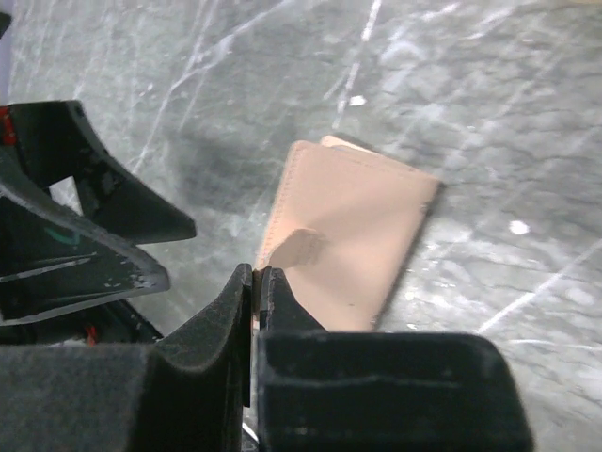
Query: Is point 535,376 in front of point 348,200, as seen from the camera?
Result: Yes.
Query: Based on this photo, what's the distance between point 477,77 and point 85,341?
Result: ~43.7 centimetres.
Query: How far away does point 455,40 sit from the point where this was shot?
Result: ~21.2 centimetres.
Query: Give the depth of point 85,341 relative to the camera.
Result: ~42.8 centimetres.
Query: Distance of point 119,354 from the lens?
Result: ~3.2 centimetres.
